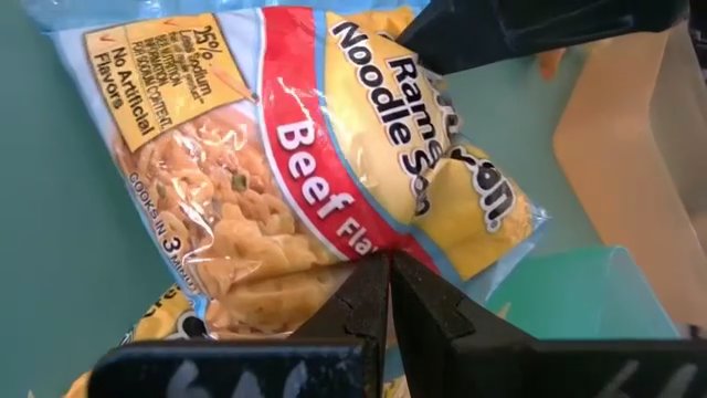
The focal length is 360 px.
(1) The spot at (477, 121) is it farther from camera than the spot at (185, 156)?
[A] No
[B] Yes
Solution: B
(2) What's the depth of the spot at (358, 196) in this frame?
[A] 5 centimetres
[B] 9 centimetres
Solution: B
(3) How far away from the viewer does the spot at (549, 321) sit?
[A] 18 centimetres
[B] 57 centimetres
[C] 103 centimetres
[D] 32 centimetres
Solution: A
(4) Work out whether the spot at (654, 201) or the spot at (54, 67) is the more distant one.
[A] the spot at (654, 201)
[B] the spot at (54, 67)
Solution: A
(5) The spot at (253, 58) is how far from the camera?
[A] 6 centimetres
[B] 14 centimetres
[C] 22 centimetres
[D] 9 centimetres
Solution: D
